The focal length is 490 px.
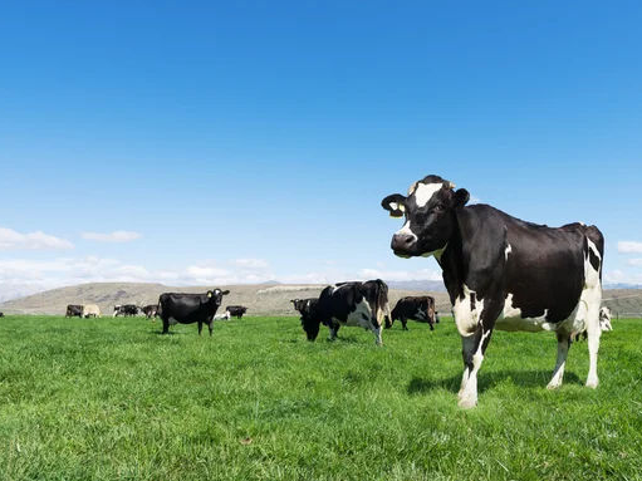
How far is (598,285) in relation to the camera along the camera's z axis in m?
8.88

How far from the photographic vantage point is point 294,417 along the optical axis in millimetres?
5993

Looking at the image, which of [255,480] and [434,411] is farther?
[434,411]

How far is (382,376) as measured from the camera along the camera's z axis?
9.17m

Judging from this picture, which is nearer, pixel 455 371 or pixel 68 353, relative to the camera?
pixel 455 371

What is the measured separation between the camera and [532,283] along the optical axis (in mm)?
7614

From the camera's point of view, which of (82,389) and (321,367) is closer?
(82,389)

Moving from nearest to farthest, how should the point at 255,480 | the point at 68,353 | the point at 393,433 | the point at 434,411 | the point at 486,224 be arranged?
the point at 255,480, the point at 393,433, the point at 434,411, the point at 486,224, the point at 68,353

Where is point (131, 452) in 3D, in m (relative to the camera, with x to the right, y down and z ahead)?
(-1.78, 2.00, 4.68)

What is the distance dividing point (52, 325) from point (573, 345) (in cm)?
2546

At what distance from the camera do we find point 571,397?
7.23 meters

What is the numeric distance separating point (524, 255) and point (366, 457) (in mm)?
4490

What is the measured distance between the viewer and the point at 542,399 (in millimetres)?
6990

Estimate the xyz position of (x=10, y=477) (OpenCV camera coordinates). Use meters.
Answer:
(-2.40, 1.84, 3.87)

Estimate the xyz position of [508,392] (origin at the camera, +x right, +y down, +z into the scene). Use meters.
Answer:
(2.91, 2.37, 7.59)

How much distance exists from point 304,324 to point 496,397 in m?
12.5

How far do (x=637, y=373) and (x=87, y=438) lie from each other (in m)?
9.04

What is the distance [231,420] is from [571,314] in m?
6.08

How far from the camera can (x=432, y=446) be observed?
4.77 meters

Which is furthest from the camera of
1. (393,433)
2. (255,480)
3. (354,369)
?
(354,369)

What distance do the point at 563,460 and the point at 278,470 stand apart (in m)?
2.56

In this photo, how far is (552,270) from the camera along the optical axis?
25.9 ft

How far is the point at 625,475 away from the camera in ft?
13.0
